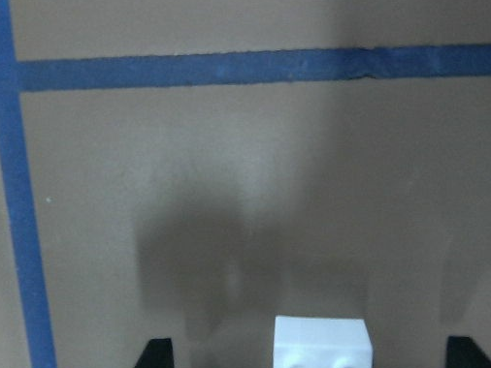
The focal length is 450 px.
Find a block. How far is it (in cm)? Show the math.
Location: (322, 363)
Edges: (273, 363), (372, 367)
Size in the image = √((372 − 273)² + (367 − 363)²) = 99 px
True size ≈ 3.1 cm
Distance from the camera = focal length × true size / size in the image = 450 × 3.1 / 99 = 14.1 cm
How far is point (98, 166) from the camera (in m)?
0.152
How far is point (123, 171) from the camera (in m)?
0.152
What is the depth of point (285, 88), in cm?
14.5
